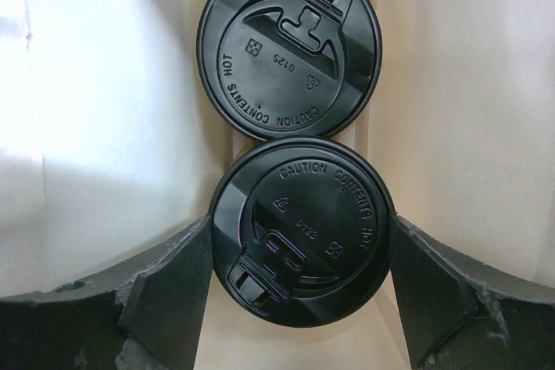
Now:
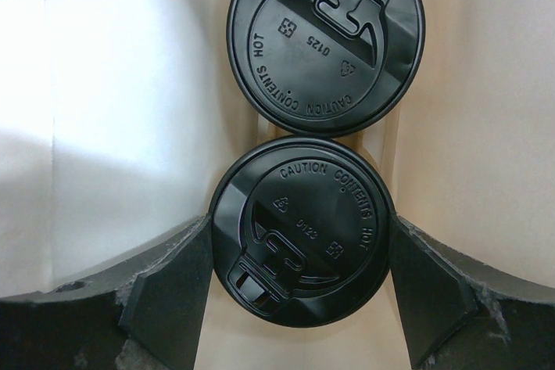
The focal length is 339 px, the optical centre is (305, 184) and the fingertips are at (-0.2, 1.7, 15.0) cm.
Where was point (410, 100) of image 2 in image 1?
[376, 106]
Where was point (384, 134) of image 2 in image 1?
[355, 138]
